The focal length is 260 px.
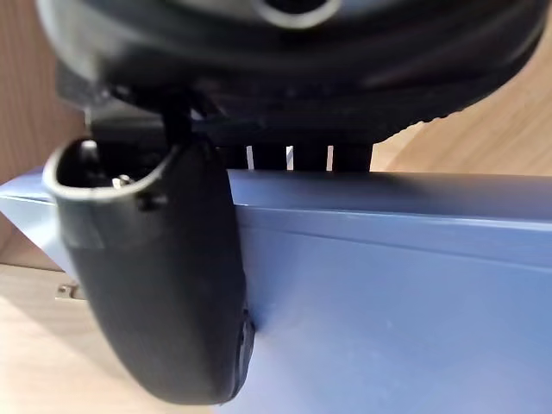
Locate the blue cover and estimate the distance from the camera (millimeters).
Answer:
(387, 284), 64 millimeters

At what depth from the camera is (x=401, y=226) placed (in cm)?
5.7

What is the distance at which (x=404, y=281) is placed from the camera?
0.062m

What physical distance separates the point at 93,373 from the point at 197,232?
0.448 meters

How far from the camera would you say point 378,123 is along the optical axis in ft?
0.214

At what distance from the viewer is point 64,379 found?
1.122 ft

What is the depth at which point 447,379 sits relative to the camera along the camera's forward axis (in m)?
0.072

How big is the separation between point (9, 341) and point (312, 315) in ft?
1.553

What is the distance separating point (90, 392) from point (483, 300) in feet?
1.567

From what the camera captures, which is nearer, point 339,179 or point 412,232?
point 412,232

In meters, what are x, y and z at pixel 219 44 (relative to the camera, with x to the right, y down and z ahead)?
(-0.010, -0.027, 0.043)

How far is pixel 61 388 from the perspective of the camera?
0.336m

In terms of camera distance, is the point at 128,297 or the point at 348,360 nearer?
the point at 128,297

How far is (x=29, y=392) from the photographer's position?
32.1 cm

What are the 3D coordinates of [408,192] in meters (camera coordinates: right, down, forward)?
(0.031, -0.004, 0.063)

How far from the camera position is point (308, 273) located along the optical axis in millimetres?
71
